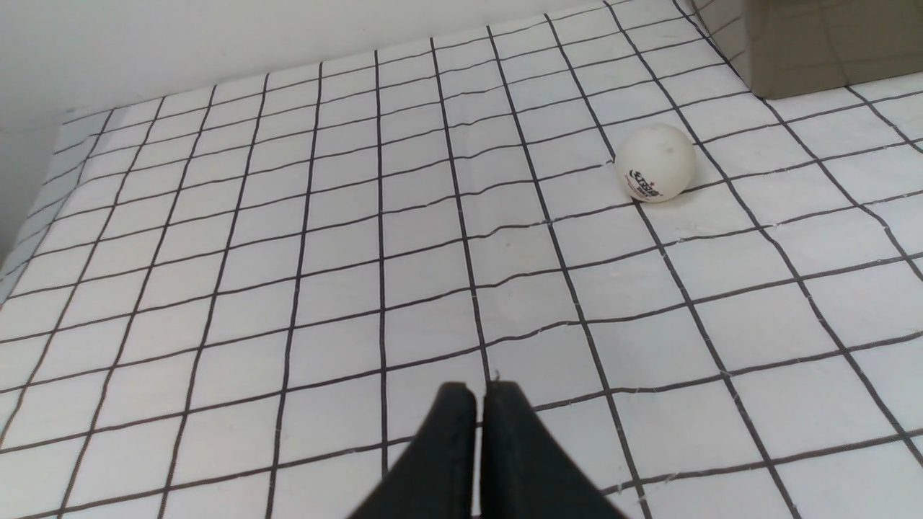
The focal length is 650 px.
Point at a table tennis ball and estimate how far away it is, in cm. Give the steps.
Location: (655, 159)
Endpoints: (636, 130), (675, 195)
Span in the image = √((675 - 636)² + (195 - 130)²) = 76 px
Actual span ≈ 3.8 cm
Distance from the camera = focal length × actual span / span in the image = 650 × 3.8 / 76 = 32.5 cm
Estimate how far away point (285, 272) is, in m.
0.357
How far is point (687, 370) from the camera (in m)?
0.265
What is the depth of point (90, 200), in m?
0.451
